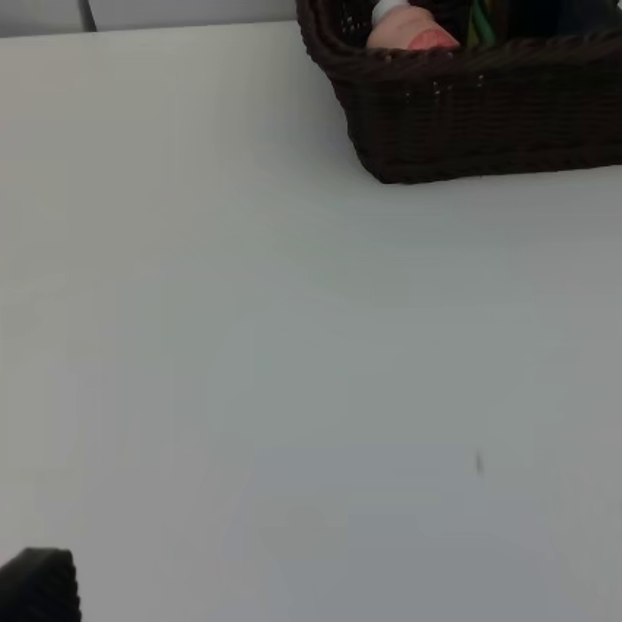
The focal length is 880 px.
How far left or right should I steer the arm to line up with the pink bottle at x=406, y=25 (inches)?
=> Roughly 1.1 inches to the right for the pink bottle at x=406, y=25.
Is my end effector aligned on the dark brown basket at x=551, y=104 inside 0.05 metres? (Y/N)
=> N
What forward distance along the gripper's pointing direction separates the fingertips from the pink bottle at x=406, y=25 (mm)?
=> 420 millimetres along the approach axis.
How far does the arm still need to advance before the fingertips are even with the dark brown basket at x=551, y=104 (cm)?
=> 37.5 centimetres forward.
